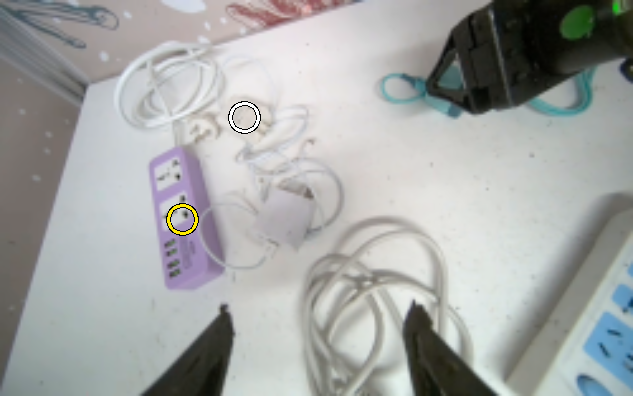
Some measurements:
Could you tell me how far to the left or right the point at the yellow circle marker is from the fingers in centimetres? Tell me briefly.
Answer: Something like 14.4 cm to the left.
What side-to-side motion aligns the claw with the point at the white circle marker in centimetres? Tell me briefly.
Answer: About 8.5 cm to the left.
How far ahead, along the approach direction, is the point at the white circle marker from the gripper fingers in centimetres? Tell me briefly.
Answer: Roughly 23.0 cm.
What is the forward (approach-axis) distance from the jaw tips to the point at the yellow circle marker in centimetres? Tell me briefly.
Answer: Something like 14.7 cm.
